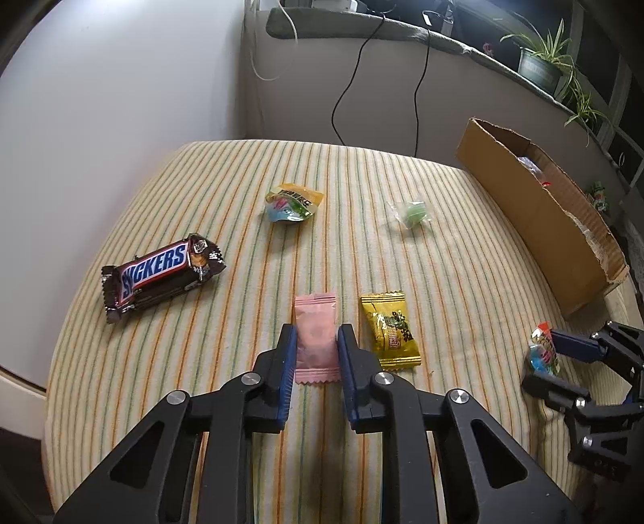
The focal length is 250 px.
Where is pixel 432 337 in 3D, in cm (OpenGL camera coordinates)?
(6.6, -4.0, -12.9)

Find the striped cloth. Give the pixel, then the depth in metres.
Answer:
(463, 258), 0.167 metres

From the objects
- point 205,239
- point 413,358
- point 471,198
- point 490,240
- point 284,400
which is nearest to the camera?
point 284,400

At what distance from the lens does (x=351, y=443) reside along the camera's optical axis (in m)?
0.09

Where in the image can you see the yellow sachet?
[389,323]

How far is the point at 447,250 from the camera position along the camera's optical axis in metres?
0.17

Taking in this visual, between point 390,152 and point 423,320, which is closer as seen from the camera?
point 423,320

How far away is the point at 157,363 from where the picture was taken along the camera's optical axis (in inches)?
4.13

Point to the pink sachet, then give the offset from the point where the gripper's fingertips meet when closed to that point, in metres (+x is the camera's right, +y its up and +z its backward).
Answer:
(316, 335), offset (0.000, 0.001, 0.008)

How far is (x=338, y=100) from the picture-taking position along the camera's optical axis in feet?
1.46

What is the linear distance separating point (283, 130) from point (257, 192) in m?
0.42

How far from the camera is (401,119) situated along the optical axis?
18.67 inches

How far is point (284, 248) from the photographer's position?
15.7cm

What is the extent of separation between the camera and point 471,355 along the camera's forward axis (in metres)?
0.12

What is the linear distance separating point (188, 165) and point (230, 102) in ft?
0.94

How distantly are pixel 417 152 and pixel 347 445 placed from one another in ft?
2.11

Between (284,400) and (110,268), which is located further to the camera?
(110,268)

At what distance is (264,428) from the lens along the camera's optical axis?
0.07 metres

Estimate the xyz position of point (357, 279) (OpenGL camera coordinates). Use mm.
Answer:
(24, -7, -148)

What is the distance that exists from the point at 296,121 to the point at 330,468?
23.41 inches
